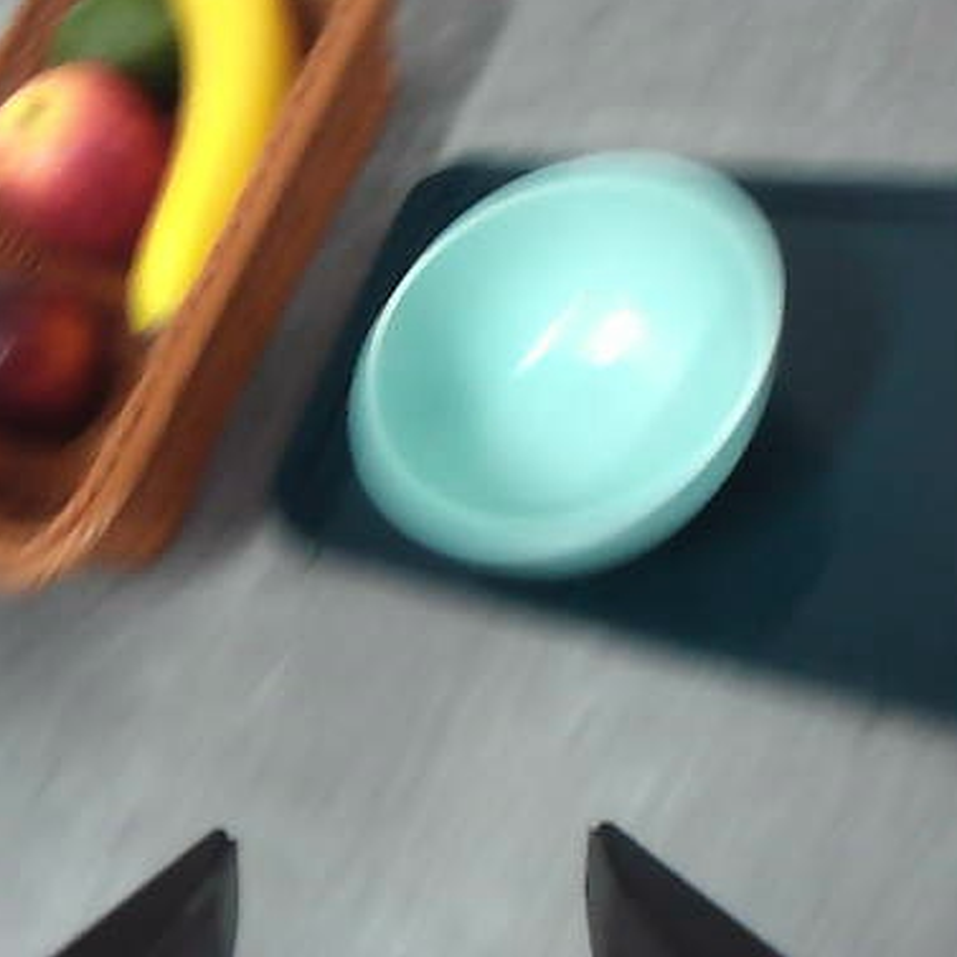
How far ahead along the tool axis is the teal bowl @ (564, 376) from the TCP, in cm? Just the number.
27.1
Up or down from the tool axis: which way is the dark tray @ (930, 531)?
down
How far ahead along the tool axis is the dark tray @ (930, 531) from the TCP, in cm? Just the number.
19.2
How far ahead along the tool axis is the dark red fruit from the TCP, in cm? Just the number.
32.4
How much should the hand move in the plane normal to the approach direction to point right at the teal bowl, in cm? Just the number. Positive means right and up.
5.2, 0.2
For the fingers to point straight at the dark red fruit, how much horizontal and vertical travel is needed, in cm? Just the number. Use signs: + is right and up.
-14.4, 0.3
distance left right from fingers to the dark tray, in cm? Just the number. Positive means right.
14.1
